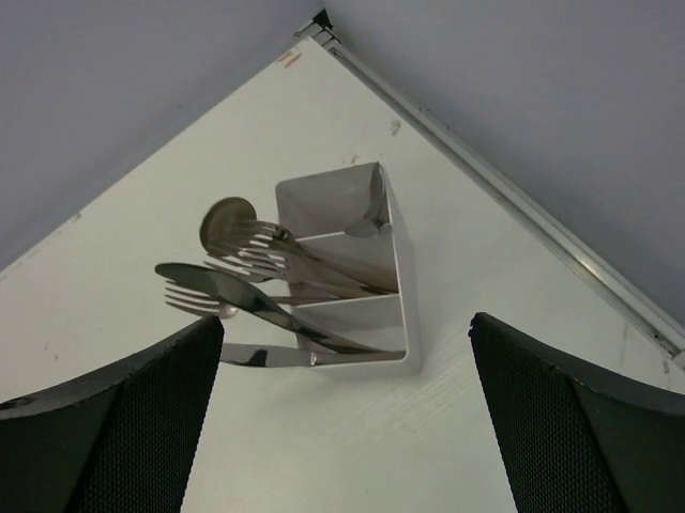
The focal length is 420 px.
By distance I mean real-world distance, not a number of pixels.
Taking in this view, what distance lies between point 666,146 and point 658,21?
3.22 inches

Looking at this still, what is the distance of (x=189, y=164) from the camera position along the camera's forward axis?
59.5 centimetres

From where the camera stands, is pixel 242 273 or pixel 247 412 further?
pixel 247 412

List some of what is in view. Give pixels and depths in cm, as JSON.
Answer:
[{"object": "knife", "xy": [256, 305], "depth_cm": 31.2}, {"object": "container", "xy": [398, 267], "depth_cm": 32.1}, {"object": "spoon", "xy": [225, 219], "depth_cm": 31.4}]

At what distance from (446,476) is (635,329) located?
0.199m

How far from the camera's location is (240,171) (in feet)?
1.835

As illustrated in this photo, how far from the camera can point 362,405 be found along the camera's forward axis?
391mm

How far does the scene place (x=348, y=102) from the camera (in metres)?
0.549

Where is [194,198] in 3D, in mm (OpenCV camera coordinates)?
(-212, -88, 566)

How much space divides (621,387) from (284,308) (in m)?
0.287

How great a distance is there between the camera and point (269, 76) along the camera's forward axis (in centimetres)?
61.8

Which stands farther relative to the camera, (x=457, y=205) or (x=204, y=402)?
(x=457, y=205)

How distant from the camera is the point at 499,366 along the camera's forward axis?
0.121m

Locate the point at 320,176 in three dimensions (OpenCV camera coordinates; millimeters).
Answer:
(-25, -70, 343)

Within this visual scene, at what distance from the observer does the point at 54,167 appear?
0.605 meters

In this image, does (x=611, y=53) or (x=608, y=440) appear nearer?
(x=608, y=440)

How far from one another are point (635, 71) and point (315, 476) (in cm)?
39.4

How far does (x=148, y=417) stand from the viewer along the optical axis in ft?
0.308
